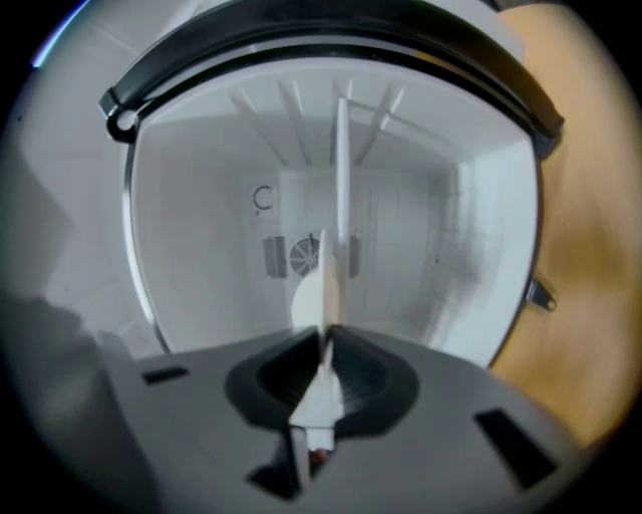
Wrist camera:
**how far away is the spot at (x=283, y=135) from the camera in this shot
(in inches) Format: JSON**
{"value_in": 5.4}

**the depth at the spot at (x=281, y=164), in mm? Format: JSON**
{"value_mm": 222}

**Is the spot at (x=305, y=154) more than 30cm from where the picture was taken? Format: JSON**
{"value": false}

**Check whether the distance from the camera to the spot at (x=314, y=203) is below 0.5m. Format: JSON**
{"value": true}

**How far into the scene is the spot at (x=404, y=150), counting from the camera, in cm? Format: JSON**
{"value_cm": 16.0}

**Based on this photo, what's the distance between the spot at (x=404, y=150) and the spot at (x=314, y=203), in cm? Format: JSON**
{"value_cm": 16.7}

